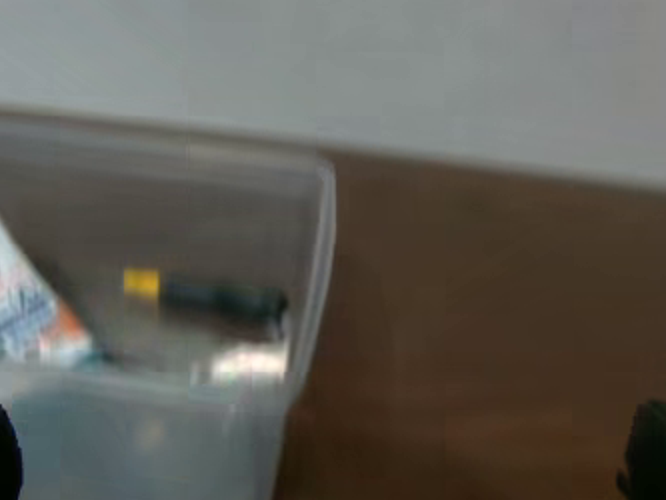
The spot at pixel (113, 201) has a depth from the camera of 379 mm.
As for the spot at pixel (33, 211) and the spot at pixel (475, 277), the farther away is the spot at pixel (475, 277).
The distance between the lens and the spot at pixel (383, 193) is 552 mm.
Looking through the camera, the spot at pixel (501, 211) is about 544 mm away.
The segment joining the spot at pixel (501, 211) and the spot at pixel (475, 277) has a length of 108 mm.
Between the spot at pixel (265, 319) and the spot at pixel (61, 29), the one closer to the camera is the spot at pixel (265, 319).
